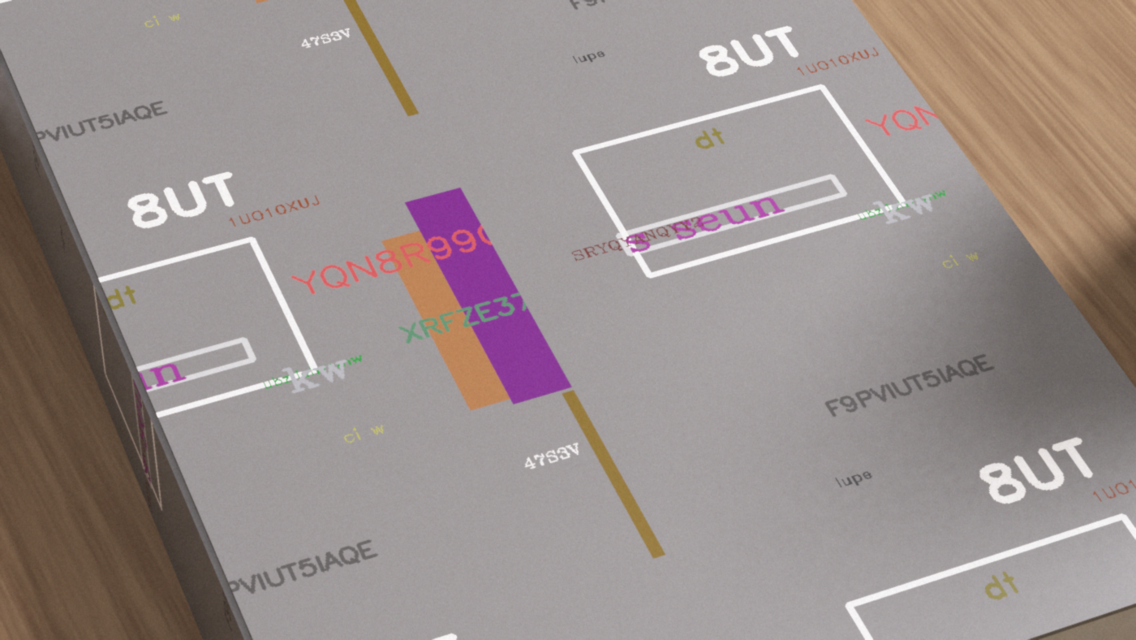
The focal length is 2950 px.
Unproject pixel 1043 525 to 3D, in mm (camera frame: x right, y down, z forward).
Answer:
(74, 32, 456)

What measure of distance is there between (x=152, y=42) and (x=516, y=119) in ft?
0.223

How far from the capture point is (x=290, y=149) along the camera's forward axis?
0.510m

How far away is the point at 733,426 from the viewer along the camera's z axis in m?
0.469

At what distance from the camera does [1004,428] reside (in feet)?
1.542

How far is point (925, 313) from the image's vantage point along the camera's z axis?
19.17 inches

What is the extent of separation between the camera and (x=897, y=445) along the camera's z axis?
467 mm

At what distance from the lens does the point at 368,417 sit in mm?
468

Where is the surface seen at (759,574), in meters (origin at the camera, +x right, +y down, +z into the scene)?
(0.029, 0.039, 0.448)

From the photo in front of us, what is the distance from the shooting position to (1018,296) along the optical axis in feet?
1.608

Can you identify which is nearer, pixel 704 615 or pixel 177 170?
pixel 704 615

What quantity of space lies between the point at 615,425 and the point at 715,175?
6.0cm

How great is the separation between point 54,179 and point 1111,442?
0.601 ft

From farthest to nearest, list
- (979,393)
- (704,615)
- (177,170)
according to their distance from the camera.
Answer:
1. (177,170)
2. (979,393)
3. (704,615)

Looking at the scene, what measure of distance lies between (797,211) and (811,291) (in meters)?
0.019

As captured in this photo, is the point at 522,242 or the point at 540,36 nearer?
the point at 522,242

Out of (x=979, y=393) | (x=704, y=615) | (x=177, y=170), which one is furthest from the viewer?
(x=177, y=170)

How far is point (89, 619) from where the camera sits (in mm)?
481

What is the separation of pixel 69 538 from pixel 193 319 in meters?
0.044

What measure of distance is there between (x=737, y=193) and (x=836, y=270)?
0.078 feet

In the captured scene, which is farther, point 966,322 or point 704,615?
point 966,322

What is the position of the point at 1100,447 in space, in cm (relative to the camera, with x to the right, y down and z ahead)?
(8.5, 2.0, 46.8)

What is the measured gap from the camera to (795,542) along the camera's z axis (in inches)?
17.82
